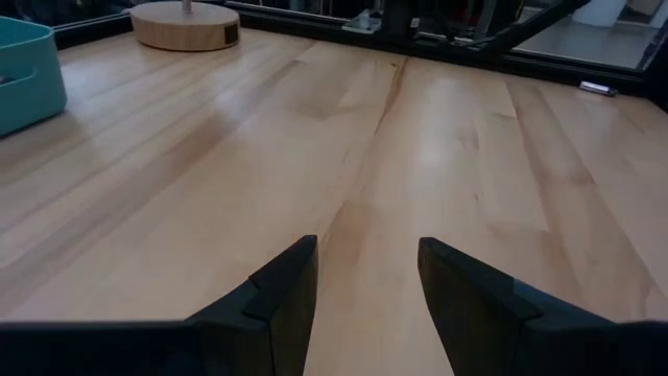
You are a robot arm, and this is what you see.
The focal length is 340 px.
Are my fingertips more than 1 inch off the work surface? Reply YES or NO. YES
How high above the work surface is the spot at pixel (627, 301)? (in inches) 0 inches
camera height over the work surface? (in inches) 6 inches
